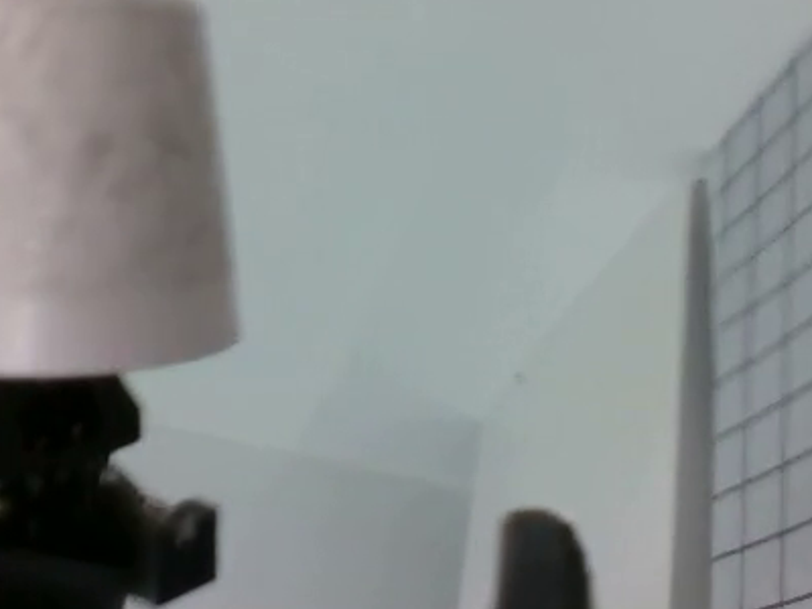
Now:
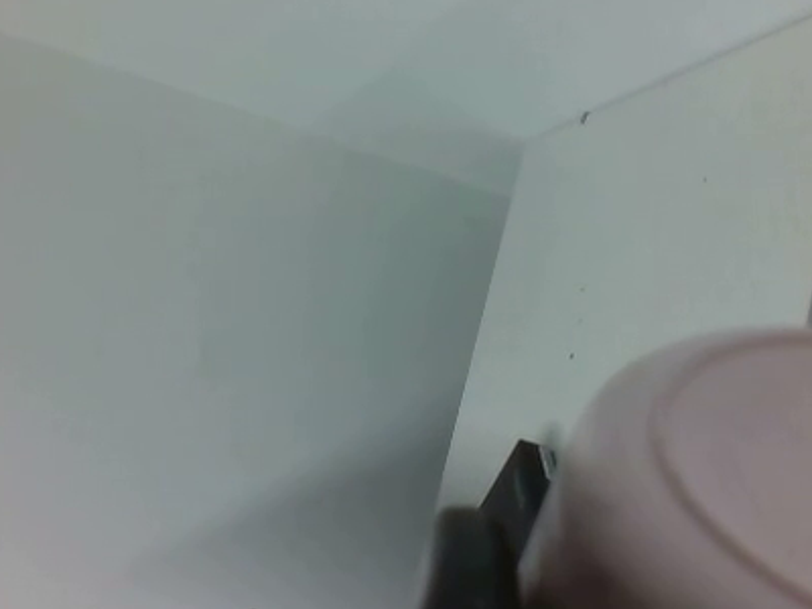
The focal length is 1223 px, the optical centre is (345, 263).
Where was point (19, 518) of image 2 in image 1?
out of view
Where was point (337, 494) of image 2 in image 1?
out of view
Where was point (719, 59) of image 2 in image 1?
[600, 286]
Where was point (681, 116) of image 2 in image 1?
[581, 340]
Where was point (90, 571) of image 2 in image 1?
out of view
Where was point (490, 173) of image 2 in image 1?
[462, 470]
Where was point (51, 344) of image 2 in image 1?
out of view
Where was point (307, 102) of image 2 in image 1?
[285, 417]
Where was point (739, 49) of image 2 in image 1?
[612, 272]
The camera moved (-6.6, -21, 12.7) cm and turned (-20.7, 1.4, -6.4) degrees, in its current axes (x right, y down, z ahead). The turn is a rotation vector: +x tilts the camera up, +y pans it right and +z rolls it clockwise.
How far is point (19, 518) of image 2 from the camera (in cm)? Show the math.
Same point in image 1: out of view, so can't triangulate
Depth ~ 148.0 cm
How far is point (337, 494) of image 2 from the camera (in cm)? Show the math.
Same point in image 1: out of view, so can't triangulate
Depth ~ 160.3 cm
